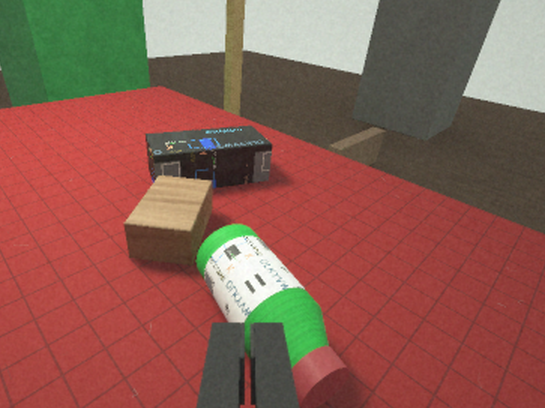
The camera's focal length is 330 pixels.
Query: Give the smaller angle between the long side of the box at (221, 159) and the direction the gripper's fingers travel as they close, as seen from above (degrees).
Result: 22°
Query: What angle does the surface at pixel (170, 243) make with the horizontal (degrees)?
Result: 90°
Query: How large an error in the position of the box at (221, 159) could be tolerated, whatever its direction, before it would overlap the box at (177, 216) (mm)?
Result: 19mm
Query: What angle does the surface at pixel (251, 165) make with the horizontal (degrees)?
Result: 90°
